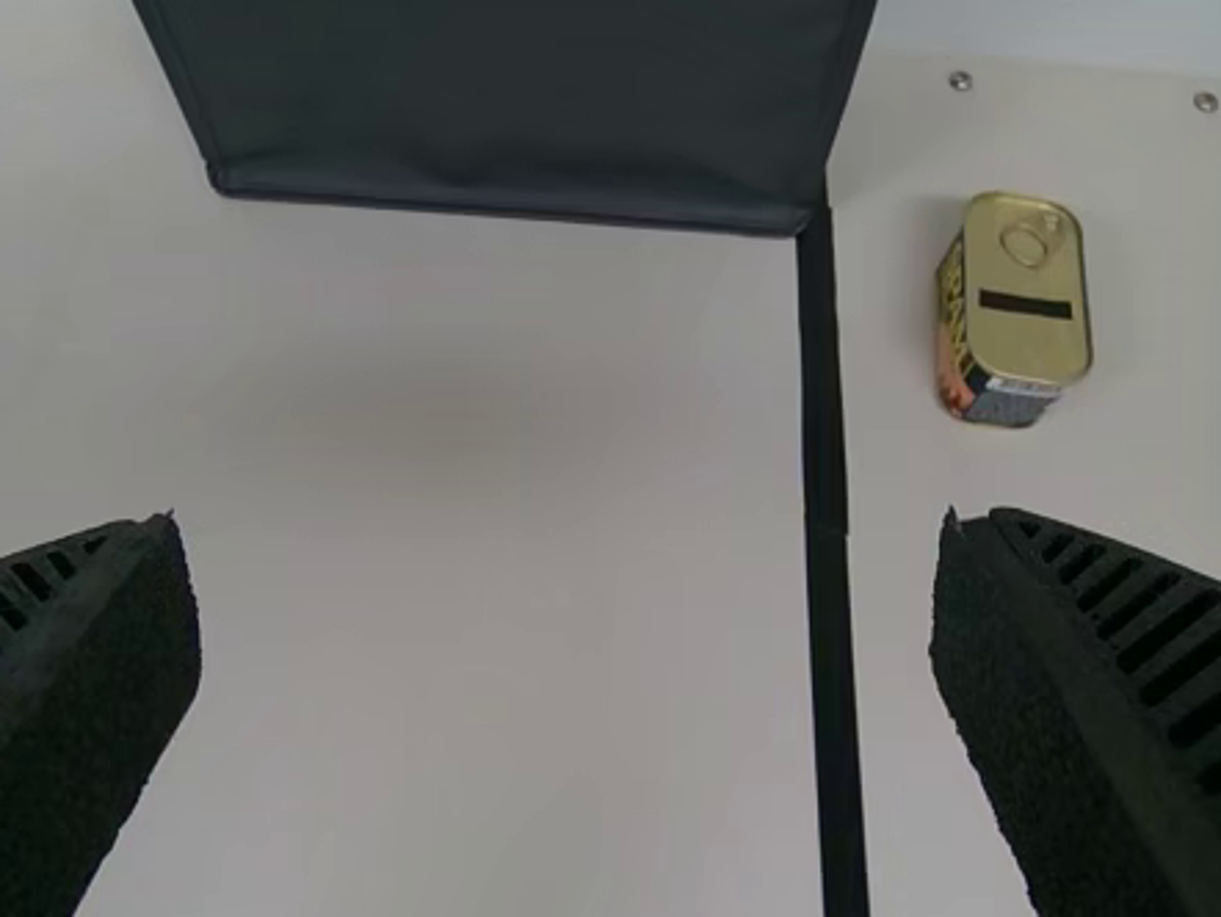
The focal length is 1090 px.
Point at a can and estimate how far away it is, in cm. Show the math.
Location: (1012, 296)
Opposite edges: (1015, 194), (1015, 426)
Apparent span = 426 - 194 = 232 px
True span ≈ 10.9 cm
Depth = focal length * true span / apparent span = 1090 * 10.9 / 232 = 51.2 cm
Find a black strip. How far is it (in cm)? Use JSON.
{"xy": [821, 379], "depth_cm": 50.8}
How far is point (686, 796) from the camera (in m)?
0.42
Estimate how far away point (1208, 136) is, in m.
0.60
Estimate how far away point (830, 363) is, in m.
0.51
